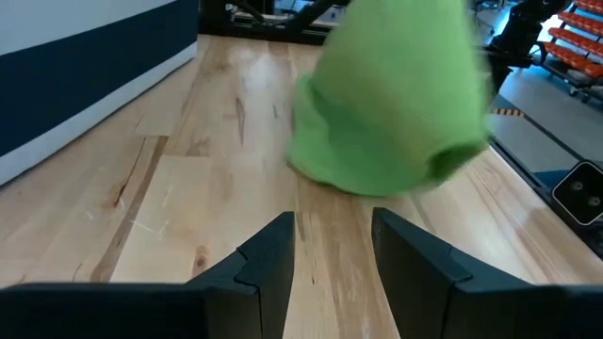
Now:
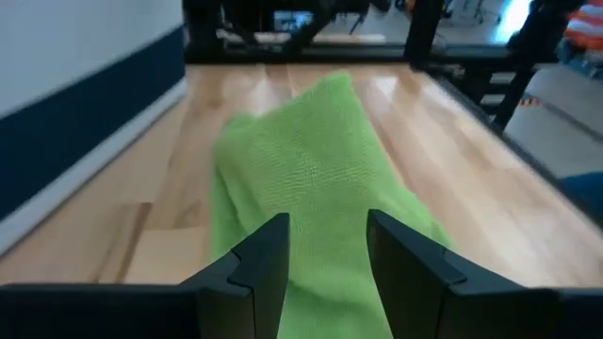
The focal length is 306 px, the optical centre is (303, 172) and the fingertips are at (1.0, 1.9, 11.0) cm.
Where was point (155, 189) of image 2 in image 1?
[171, 126]
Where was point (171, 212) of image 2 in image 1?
[184, 144]
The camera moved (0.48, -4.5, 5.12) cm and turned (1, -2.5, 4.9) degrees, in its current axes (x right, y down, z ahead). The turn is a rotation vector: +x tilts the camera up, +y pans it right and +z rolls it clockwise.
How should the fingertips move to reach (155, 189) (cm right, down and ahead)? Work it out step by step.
Same point in image 1: (171, 126)
Lens distortion: small
With the camera's turn undone = (171, 126) rotated by (-1, 2.5, -4.9) degrees = (184, 143)
Parallax in y = 143 - 189 = -46 px
Pixels from centre = 143 - 172 = -29 px
Depth = (focal length · move down - pixels from centre · move ahead) / parallax = (306 · (-4.5) - (-29) · 5.12) / (-46) = (-1377 - (-148.48)) / (-46) = -1228.52 / (-46) = 26.7 cm
Right of the camera = (x - centre x) · depth / focal length = (155 - 303) · 26.7 / 306 = -12.9 cm
Down from the camera = (y - centre y) · depth / focal length = (189 - 172) · 26.7 / 306 = 1.5 cm
Offset = (right, down, depth) - fingertips = (-12.9, 1.5, 26.7) - (1.0, 1.9, 11.0) = (-13.9, -0.4, 15.7) cm
Between the fingers? no
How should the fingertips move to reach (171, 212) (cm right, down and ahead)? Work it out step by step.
Same point in image 1: (184, 144)
Lens distortion: small
With the camera's turn undone = (184, 144) rotated by (-1, 2.5, -4.9) degrees = (198, 159)
Parallax in y = 159 - 212 = -53 px
Pixels from centre = 159 - 172 = -13 px
Depth = (focal length · move down - pixels from centre · move ahead) / parallax = (306 · (-4.5) - (-13) · 5.12) / (-53) = (-1377 - (-66.56)) / (-53) = -1310.44 / (-53) = 24.7 cm
Right of the camera = (x - centre x) · depth / focal length = (171 - 303) · 24.7 / 306 = -10.7 cm
Down from the camera = (y - centre y) · depth / focal length = (212 - 172) · 24.7 / 306 = 3.2 cm
Offset = (right, down, depth) - fingertips = (-10.7, 3.2, 24.7) - (1.0, 1.9, 11.0) = (-11.7, 1.3, 13.7) cm
Between the fingers? no
